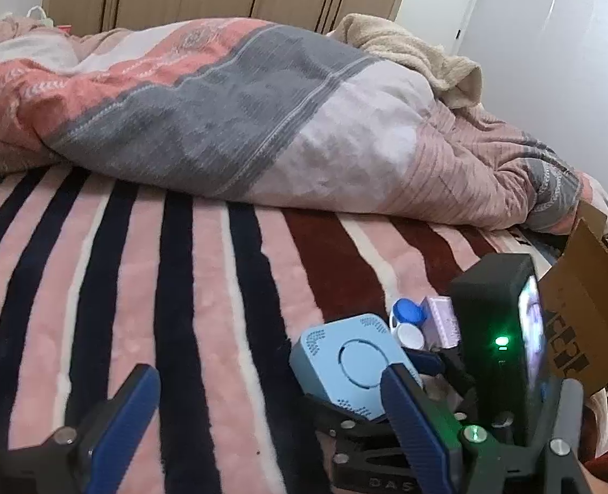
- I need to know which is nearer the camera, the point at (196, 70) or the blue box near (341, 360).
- The blue box near (341, 360).
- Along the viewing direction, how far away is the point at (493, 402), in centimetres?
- 11.4 cm.
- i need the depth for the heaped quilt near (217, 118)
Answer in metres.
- 0.355 m.
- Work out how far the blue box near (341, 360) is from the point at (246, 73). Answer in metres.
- 0.424 m.
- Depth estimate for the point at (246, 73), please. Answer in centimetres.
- 44.4 cm.
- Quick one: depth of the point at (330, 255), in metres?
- 0.341 m.
